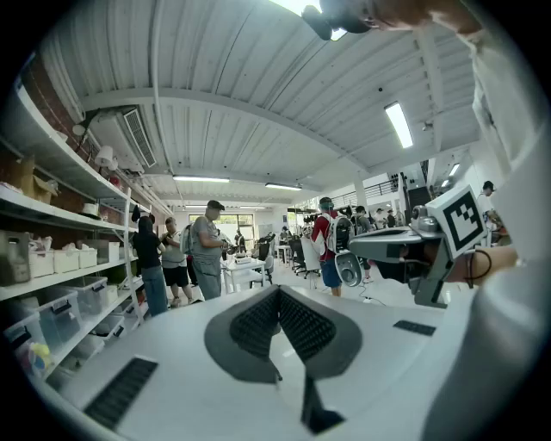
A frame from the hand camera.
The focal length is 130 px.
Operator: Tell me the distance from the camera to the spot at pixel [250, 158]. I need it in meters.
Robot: 2.60m
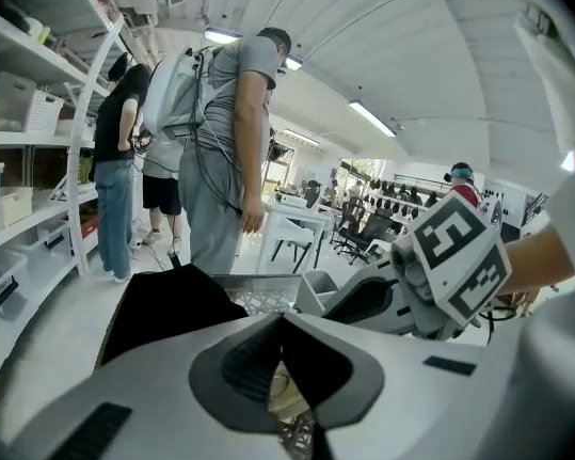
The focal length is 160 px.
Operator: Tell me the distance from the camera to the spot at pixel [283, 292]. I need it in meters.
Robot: 0.45m
